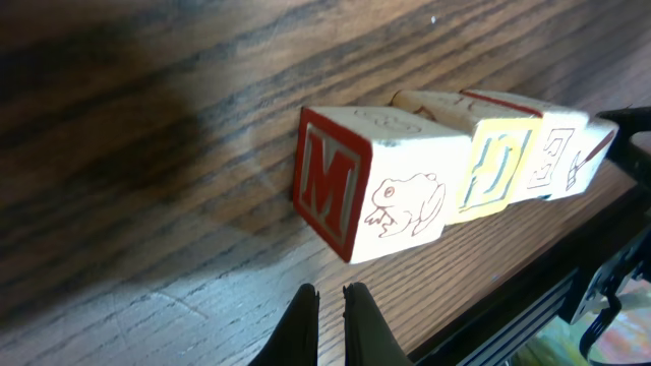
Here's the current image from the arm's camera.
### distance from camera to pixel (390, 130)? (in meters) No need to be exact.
0.07 meters

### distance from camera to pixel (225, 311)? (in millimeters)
101 millimeters

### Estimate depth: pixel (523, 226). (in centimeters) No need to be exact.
19 centimeters

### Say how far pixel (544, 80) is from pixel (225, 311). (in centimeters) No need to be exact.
15 centimeters

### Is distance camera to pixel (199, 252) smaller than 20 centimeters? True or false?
True

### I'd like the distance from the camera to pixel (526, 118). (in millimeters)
86 millimeters

